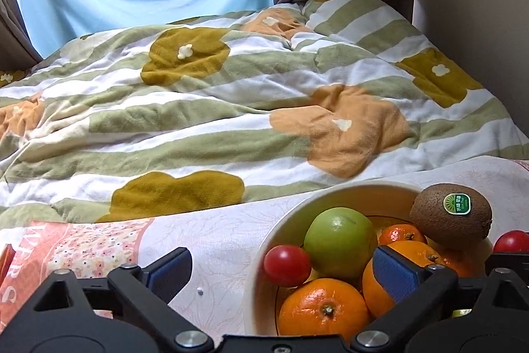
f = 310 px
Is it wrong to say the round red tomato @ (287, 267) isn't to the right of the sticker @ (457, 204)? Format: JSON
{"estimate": "no"}
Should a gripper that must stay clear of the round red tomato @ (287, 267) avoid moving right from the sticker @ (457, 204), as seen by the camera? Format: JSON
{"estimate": "no"}
